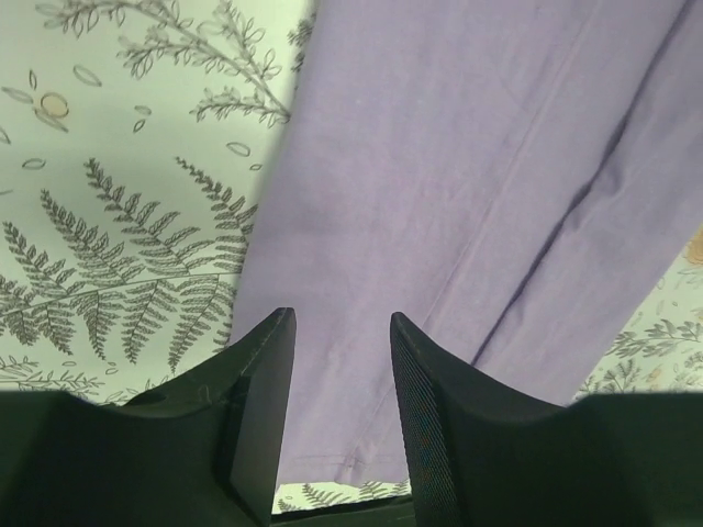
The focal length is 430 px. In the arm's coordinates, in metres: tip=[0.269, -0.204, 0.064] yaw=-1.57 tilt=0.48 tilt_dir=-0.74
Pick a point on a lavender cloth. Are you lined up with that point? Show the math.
Lavender cloth: at (453, 126)
Where the gripper would land: (303, 255)
Offset right in the picture ~ 0.065 m
Offset up in the picture ~ 0.051 m
Picture right, in the arm's axes = (cos(yaw), sin(yaw)) = (cos(-1.57), sin(-1.57)) = (0.001, -1.000)
Picture up, in the arm's axes = (-sin(yaw), cos(yaw)) = (1.000, 0.001)
Move = offset right * picture right + offset up * picture up = 0.065 * (0.001, -1.000) + 0.051 * (1.000, 0.001) = (0.051, -0.065) m
Goal = tip + move = (0.269, -0.204) + (0.051, -0.065) = (0.320, -0.269) m
Length of the move = sqrt(0.051**2 + (-0.065)**2) = 0.083 m
Lined up (within 0.02 m)? 0.083 >= 0.02, so no
